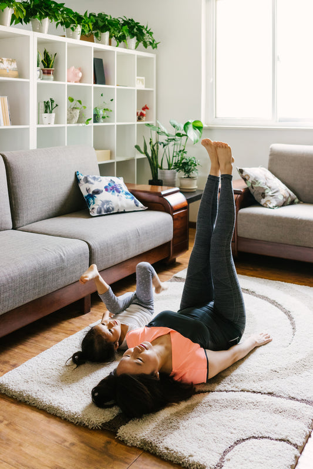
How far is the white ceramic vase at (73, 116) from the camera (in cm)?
384.8
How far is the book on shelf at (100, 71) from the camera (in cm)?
407.4
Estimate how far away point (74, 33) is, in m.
3.713
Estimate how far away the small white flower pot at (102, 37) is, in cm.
405.5
